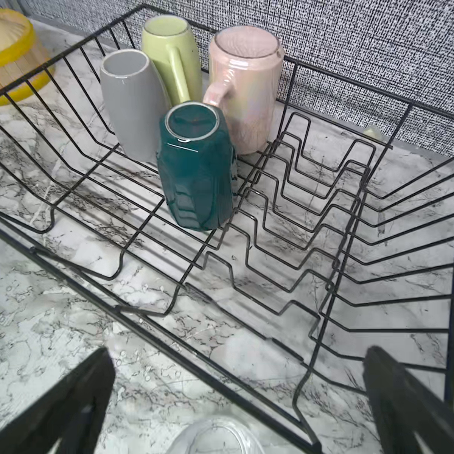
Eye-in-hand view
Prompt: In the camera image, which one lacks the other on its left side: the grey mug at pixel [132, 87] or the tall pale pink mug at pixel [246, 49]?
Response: The grey mug

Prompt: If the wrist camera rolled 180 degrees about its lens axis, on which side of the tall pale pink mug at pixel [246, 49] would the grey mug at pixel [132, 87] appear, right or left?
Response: Right

